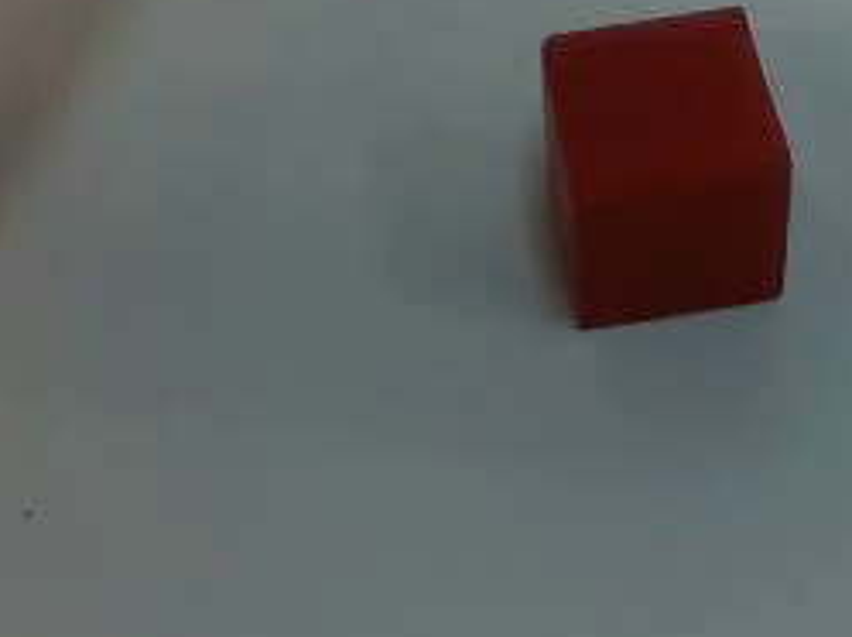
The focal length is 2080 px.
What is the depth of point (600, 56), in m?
0.483
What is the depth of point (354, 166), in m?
0.530
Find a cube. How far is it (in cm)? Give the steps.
Location: (665, 131)
Endpoints: (649, 20), (690, 312)
Size in pixels = √((690 − 649)² + (312 − 20)²) = 295 px
Real size ≈ 6.9 cm
Depth = focal length × real size / size in pixels = 2080 × 6.9 / 295 = 48.7 cm
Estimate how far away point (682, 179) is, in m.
0.458
